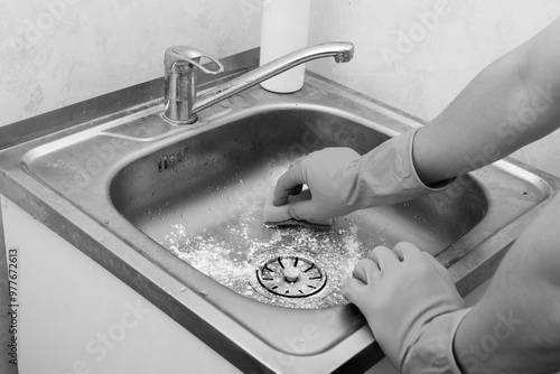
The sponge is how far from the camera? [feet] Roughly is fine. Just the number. 5
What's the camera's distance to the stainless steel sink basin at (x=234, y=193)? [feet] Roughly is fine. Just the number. 5
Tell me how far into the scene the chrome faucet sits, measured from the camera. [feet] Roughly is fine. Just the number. 4
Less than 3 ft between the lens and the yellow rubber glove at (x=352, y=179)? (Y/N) N
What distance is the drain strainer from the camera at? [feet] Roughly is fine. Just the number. 4
